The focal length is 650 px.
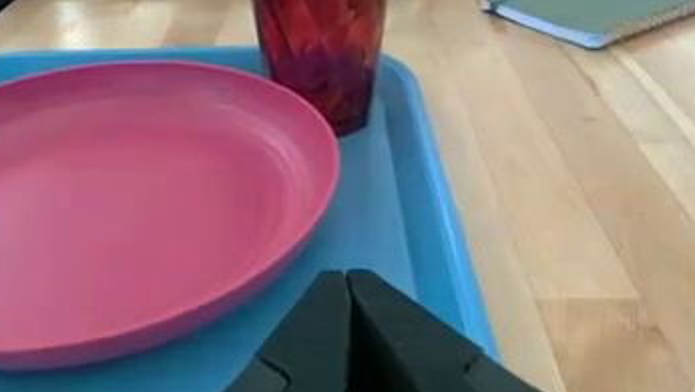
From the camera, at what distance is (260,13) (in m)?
0.383

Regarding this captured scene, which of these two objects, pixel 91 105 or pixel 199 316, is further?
pixel 91 105

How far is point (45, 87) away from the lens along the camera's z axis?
1.312 feet

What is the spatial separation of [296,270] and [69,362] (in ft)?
0.371

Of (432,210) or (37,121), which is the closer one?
(432,210)

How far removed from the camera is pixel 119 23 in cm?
59.0

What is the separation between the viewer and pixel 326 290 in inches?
3.74

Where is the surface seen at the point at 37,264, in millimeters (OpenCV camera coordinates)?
(-151, 33, 305)

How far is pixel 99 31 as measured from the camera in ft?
1.876

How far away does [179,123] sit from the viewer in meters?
0.402

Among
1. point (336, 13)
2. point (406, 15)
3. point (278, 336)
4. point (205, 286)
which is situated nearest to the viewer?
point (278, 336)

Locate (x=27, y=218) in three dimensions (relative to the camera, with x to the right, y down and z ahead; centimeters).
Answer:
(-17.1, 1.2, 33.3)

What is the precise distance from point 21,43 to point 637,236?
0.507 meters

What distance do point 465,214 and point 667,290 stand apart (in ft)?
0.329

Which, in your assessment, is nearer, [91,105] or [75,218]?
[75,218]

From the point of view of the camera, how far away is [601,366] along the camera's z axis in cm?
27.1

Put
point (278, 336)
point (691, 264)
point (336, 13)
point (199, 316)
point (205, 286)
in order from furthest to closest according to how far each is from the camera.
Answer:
point (336, 13)
point (691, 264)
point (205, 286)
point (199, 316)
point (278, 336)

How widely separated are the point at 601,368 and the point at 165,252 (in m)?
0.199

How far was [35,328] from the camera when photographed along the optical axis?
0.269m

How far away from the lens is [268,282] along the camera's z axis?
0.270 meters

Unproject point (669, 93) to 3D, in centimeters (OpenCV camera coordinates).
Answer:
(22.5, -7.2, 47.5)

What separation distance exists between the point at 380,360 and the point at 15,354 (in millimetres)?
185

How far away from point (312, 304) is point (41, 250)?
26.9cm
